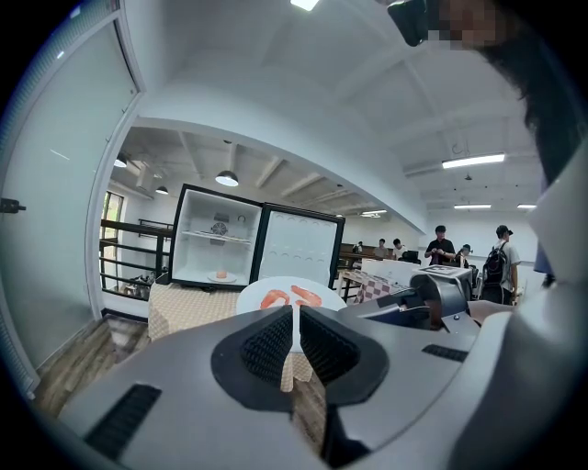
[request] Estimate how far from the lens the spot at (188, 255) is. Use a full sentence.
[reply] The distance between the lens and the spot at (188, 255) is 0.70 m.
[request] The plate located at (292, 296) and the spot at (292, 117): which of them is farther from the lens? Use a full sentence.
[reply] Between the spot at (292, 117) and the plate located at (292, 296), the one that lies farther from the camera is the spot at (292, 117).
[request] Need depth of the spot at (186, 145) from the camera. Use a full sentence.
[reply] The camera sees the spot at (186, 145) at a depth of 2.99 m.
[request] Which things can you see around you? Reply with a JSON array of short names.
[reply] ["open mini fridge", "white plate", "orange-red food-like items", "glass door", "people", "ceiling lights", "backpack", "railing"]
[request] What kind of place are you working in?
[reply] A bright indoor room with white walls
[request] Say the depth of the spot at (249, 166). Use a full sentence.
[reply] The spot at (249, 166) has a depth from the camera of 4.24 m.
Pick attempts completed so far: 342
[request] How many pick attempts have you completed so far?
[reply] 342 pick attempts
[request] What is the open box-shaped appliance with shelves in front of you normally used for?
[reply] It looks like a small fridge, which is normally used to keep food and drinks cold.
